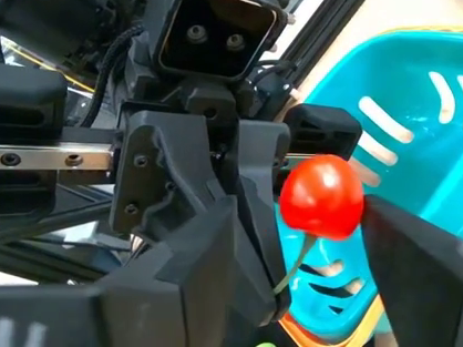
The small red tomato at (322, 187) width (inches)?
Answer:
The small red tomato at (322, 187): about 0.9 in.
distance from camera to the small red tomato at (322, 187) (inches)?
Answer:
3.9 in from the camera.
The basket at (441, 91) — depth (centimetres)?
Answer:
About 31.2 cm.
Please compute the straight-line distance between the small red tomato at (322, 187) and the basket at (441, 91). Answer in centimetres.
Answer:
About 25.9 cm apart.
